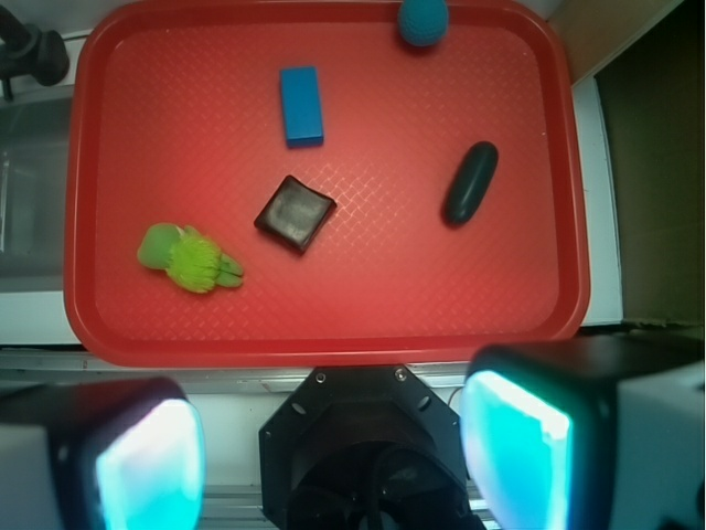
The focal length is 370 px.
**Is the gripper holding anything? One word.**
No

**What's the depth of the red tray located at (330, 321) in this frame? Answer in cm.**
27.8 cm.

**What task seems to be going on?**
A gripper seems to be getting ready to pick up small objects.

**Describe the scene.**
A red tray holds a blue block, a textured blue ball, a dark rounded cylinder, a dark brown square item and a fuzzy green toy. Gripper fingers with glowing pale blue pads are in the foreground. Part of a sink is visible on the left and an open box on the right.

